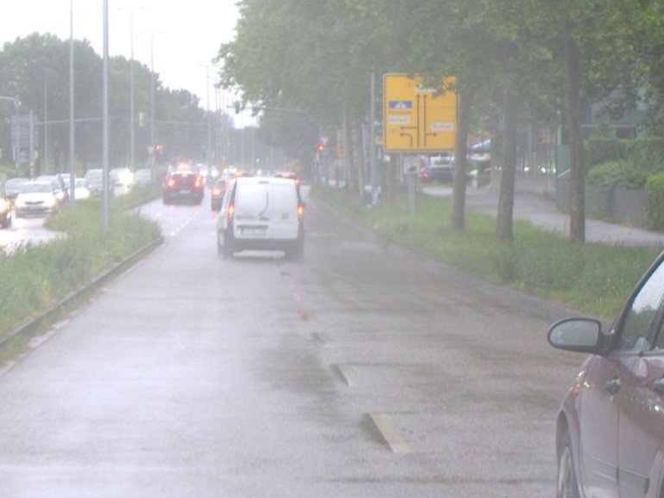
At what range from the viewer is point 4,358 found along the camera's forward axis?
76.2 ft

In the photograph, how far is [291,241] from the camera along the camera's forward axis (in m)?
63.6

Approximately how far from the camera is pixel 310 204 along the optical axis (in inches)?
2503

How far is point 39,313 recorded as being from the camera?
29.2 metres

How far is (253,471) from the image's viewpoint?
51.9 feet

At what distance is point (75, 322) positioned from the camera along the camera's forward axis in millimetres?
31755

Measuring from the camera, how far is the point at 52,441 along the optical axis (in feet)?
56.7
